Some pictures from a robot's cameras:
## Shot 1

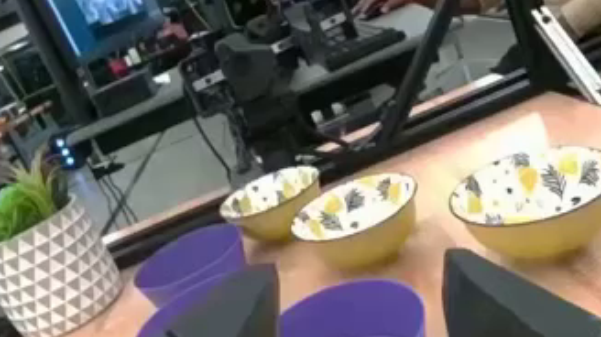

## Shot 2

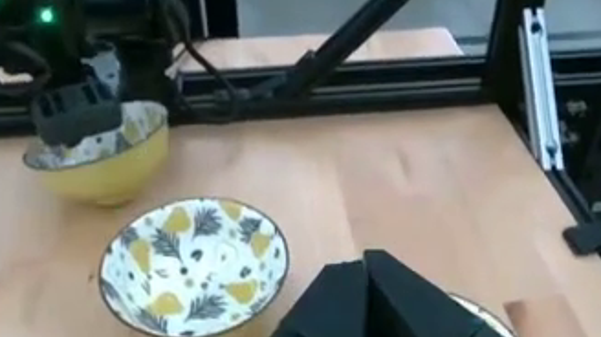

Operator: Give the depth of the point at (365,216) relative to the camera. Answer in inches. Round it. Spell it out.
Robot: nineteen inches
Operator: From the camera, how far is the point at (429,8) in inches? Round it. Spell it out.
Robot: one hundred two inches
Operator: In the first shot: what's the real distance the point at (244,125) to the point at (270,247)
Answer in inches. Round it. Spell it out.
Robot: seven inches
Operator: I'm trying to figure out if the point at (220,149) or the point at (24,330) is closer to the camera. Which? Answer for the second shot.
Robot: the point at (24,330)
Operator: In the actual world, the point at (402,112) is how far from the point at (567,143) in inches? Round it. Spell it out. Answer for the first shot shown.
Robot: nine inches
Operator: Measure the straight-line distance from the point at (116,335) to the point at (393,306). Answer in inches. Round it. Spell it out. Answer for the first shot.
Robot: thirteen inches
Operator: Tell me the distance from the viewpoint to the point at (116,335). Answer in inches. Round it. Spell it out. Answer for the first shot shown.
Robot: twenty-four inches
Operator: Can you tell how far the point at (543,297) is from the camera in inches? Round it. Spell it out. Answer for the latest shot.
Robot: seventeen inches
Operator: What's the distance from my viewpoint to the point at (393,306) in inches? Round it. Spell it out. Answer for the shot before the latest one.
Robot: sixteen inches
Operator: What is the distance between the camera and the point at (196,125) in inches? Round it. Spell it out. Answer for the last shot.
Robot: twenty-three inches
